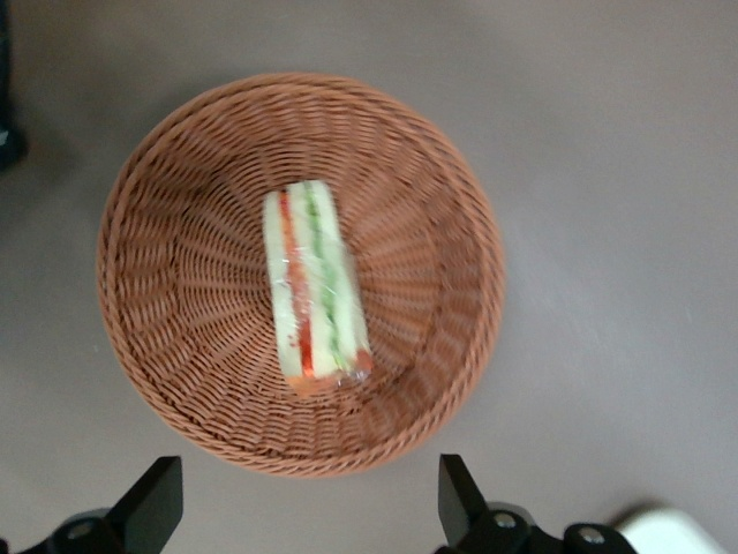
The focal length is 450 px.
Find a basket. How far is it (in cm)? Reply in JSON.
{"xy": [182, 279], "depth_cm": 35.1}
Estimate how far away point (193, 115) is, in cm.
29.9
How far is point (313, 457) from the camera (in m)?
0.341
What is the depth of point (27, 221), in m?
0.369
